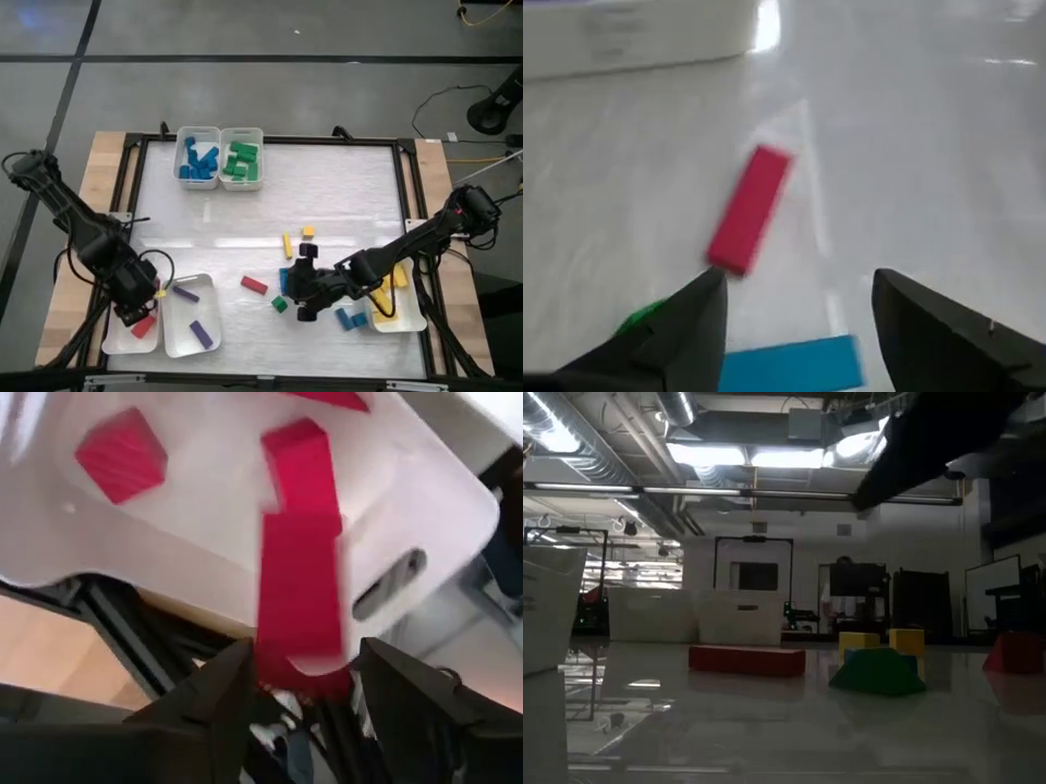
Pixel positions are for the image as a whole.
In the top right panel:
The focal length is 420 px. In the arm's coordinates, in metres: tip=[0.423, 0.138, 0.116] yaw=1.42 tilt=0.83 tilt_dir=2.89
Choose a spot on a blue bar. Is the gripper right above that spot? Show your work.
Blue bar: at (786, 371)
Where the gripper would land: (754, 351)
Error right in the picture ≈ 0.015 m
Error up in the picture ≈ -0.009 m
Picture right, in the arm's axes = (cos(yaw), sin(yaw)) = (cos(1.42), sin(1.42)) = (0.150, 0.989)
Picture up, in the arm's axes = (-sin(yaw), cos(yaw)) = (-0.989, 0.150)
Move = error right × picture right + error up × picture up = 0.015 × (0.150, 0.989) + (-0.009) × (-0.989, 0.150) = (0.011, 0.013) m
Target = tip + move = (0.423, 0.138) + (0.011, 0.013) = (0.434, 0.151) m
Distance to move = √(0.011² + 0.013²) = 0.017 m
Lined up (within 0.02 m)? 0.017 < 0.02, so yes
